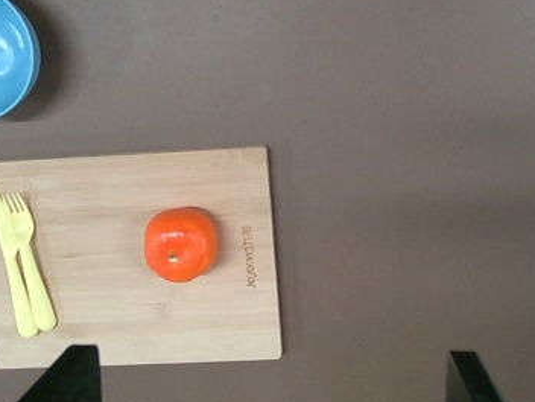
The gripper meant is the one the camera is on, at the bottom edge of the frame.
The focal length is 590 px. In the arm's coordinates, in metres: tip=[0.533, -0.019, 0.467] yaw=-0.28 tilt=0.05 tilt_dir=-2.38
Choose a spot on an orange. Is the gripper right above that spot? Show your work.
Orange: pixel (180, 236)
Going straight down, the gripper lands at: (313, 160)
Offset right in the image ≈ -0.130 m
Offset up in the image ≈ -0.063 m
Image right, in the arm's axes = (cos(yaw), sin(yaw)) = (cos(-0.28), sin(-0.28)) = (0.961, -0.276)
Image up, in the arm's axes = (-sin(yaw), cos(yaw)) = (0.276, 0.961)
Move = offset right · image right + offset up · image up = -0.130 · (0.961, -0.276) + (-0.063) · (0.276, 0.961) = (-0.142, -0.025) m
Goal = tip + move = (0.533, -0.019) + (-0.142, -0.025) = (0.391, -0.044) m
Distance to move = √((-0.142)² + (-0.025)²) = 0.144 m
Lined up (within 0.02 m)? 0.144 ≥ 0.02, so no
